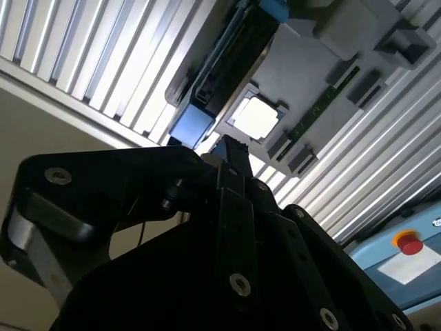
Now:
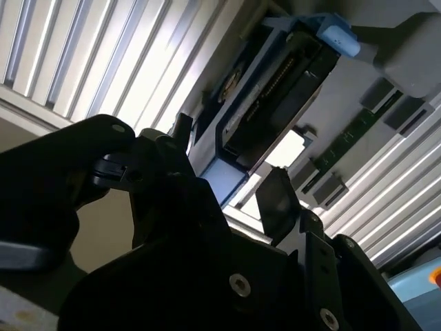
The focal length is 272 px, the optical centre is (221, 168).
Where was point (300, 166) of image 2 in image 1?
[275, 137]
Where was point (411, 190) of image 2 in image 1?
[376, 162]
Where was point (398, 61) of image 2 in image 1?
[327, 29]
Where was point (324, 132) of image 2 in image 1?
[296, 106]
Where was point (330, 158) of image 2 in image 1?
[300, 129]
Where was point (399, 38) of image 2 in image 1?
[328, 12]
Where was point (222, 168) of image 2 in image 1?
[194, 112]
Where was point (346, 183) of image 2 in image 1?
[318, 155]
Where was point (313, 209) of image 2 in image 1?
[290, 178]
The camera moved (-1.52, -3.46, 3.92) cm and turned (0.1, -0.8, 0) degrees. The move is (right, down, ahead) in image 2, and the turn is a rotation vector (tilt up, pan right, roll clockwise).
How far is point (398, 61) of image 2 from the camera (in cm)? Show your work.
Match in image 1: (327, 29)
Lens distortion: small
Without the rotation = (327, 29) rotated by (-0.1, 0.8, 0) degrees = (331, 29)
Parallax in x = 331 − 398 = -67 px
Pixels from centre = 331 − 221 = 110 px
Depth = (focal length × move right − pixels from centre × move ahead) ÷ parallax = (272 × (-1.52) − 110 × 3.92) ÷ (-67) = (-413.44 − 431.2) ÷ (-67) = -844.64 ÷ (-67) = 12.6 cm
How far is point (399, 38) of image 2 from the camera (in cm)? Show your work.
Match in image 1: (328, 12)
Lens distortion: small
Without the rotation = (328, 12) rotated by (-0.1, 0.8, 0) degrees = (332, 12)
Parallax in x = 332 − 399 = -67 px
Pixels from centre = 332 − 221 = 111 px
Depth = (focal length × move right − pixels from centre × move ahead) ÷ parallax = (272 × (-1.52) − 111 × 3.92) ÷ (-67) = (-413.44 − 435.12) ÷ (-67) = -848.56 ÷ (-67) = 12.7 cm
